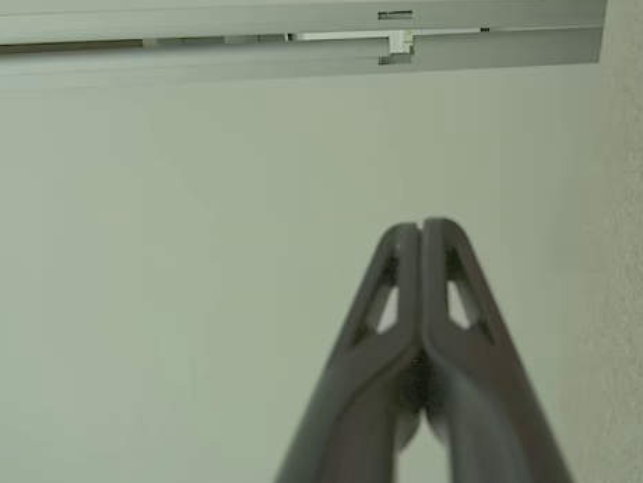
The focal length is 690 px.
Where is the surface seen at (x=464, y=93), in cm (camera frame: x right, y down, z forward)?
(16.1, -16.6, 75.3)

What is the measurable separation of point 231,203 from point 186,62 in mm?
189

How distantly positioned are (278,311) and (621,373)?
64.3 centimetres

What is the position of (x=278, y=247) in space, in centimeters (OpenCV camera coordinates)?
(-5.3, 0.6, 90.3)

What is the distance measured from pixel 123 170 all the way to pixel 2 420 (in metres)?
0.53

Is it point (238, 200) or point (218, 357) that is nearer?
point (238, 200)

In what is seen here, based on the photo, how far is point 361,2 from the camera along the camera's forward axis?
2.269 ft

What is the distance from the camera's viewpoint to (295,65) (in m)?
0.75

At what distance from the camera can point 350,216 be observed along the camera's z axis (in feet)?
2.84

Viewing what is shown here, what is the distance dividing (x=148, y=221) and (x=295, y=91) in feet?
0.86

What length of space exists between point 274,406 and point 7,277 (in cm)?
41.8

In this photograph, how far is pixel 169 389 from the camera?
1.08 m

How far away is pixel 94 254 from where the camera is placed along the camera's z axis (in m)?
0.93

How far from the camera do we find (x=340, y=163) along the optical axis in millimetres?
819

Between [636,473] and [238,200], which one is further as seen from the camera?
[238,200]

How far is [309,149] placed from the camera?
0.81 m

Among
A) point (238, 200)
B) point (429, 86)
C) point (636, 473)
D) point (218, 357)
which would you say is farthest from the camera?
point (218, 357)

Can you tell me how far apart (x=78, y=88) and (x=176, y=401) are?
0.51 m

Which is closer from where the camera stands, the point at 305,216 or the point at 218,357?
the point at 305,216

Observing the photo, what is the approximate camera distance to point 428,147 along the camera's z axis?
0.80m

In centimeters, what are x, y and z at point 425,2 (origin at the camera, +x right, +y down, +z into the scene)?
(10.7, -24.6, 68.6)

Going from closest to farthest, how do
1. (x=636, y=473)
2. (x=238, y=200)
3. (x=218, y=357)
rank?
1. (x=636, y=473)
2. (x=238, y=200)
3. (x=218, y=357)

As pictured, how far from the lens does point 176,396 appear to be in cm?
108.7
